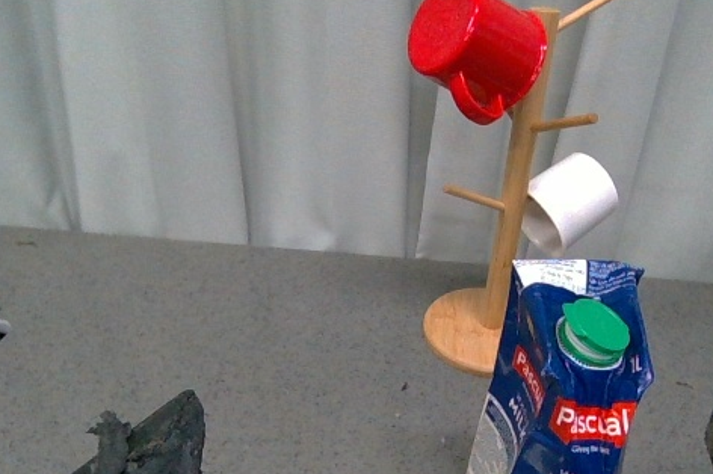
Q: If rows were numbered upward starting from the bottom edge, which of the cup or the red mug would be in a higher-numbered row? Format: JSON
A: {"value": "the red mug"}
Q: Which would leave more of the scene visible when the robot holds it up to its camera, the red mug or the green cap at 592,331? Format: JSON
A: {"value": "the green cap"}
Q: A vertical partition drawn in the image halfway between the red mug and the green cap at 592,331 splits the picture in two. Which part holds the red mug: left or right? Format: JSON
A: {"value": "left"}
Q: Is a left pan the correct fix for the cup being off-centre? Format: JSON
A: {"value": "no"}
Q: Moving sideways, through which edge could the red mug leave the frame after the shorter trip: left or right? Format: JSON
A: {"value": "right"}
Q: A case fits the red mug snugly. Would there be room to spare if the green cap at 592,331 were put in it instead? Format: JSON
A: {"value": "yes"}
